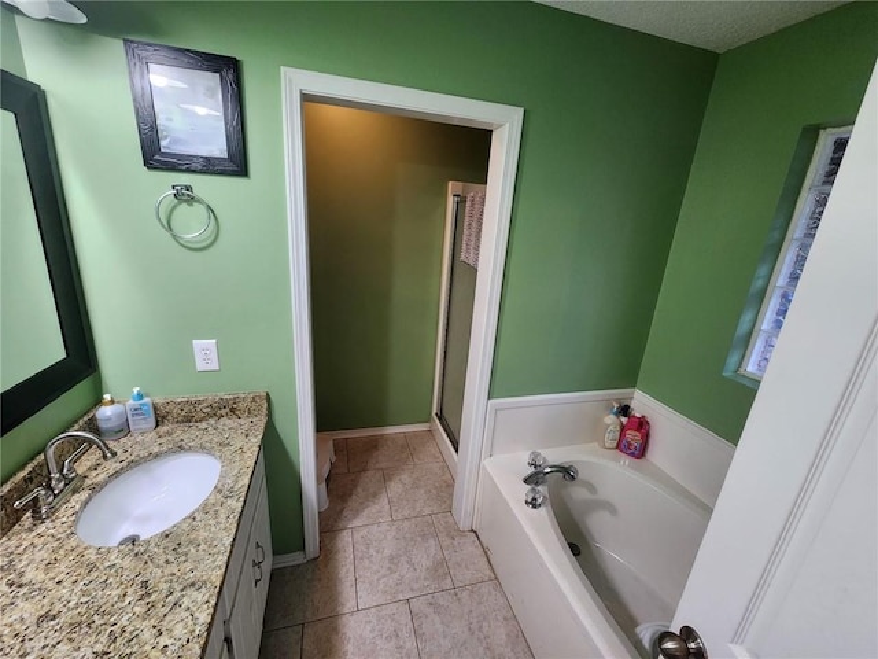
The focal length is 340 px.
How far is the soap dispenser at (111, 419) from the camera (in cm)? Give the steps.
Opposite edges: (110, 394), (110, 440)
True size: about 15.6 cm
Size in the image = 440 - 394 = 46 px
Depth = focal length * true size / size in the image = 340 * 15.6 / 46 = 115.3 cm
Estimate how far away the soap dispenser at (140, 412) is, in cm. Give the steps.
Opposite edges: (135, 386), (143, 432)
True size: about 16.2 cm
Size in the image = sqrt((143 - 135)^2 + (432 - 386)^2) = 47 px
Depth = focal length * true size / size in the image = 340 * 16.2 / 47 = 117.2 cm
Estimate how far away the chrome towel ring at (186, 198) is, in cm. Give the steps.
Opposite edges: (162, 193), (203, 235)
True size: about 18.8 cm
Size in the image = sqrt((203 - 162)^2 + (235 - 193)^2) = 59 px
Depth = focal length * true size / size in the image = 340 * 18.8 / 59 = 108.3 cm
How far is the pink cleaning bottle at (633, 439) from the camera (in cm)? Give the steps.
Opposite edges: (640, 414), (629, 457)
True size: about 22.9 cm
Size in the image = sqrt((640 - 629)^2 + (457 - 414)^2) = 44 px
Depth = focal length * true size / size in the image = 340 * 22.9 / 44 = 177.0 cm
